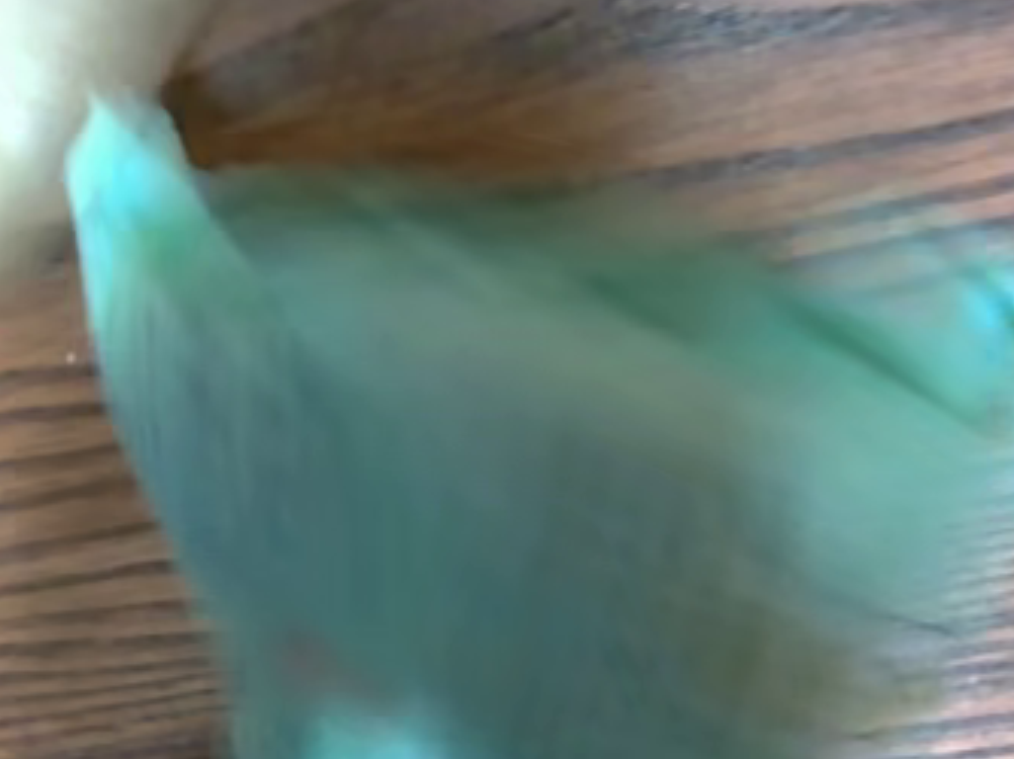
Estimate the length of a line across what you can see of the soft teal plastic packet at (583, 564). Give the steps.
True size ~ 9.6 cm
Endpoints: (180, 564), (1003, 564)
Size in pixels = 1003 - 180 = 823 px
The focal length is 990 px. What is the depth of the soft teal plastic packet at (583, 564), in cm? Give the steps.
Distance = focal length * true size / size in pixels = 990 * 9.6 / 823 = 11.5 cm
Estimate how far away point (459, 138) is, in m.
0.10
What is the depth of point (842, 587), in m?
0.11
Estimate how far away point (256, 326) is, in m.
0.11
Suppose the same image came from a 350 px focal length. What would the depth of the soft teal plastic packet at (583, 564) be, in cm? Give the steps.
Distance = focal length * true size / size in pixels = 350 * 9.6 / 823 = 4.1 cm
